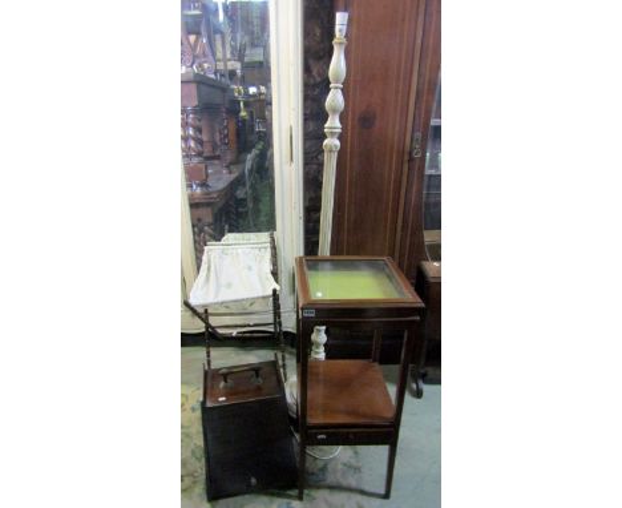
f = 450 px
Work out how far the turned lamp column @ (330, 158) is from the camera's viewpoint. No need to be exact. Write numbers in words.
Six feet.
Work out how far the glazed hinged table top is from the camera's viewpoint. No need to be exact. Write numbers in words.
Five feet.
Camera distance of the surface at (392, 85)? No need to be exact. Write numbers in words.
Six feet.
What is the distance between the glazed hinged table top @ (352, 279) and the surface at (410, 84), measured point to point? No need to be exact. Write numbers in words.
Three feet.
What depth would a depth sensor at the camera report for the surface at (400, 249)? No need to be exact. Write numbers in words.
Seven feet.
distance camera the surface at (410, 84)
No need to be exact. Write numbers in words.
Six feet.
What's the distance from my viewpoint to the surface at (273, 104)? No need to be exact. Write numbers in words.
Seven feet.
